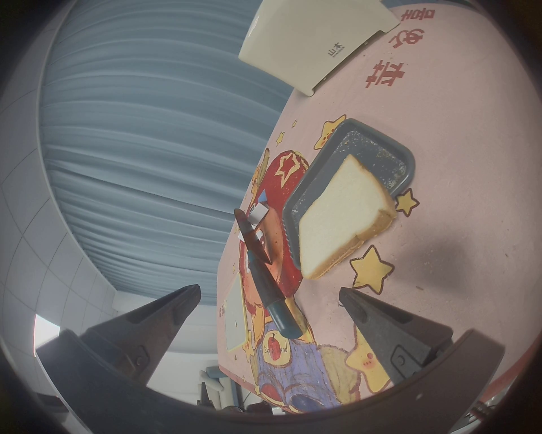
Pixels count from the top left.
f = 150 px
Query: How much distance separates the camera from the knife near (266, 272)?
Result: 17.6 cm.
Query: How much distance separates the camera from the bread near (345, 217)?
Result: 10.2 cm.
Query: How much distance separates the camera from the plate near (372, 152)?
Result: 10.8 cm.
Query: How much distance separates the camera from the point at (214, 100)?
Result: 64.9 cm.
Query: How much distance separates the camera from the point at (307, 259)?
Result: 12.8 cm.
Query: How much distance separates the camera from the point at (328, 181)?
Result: 15.7 cm.
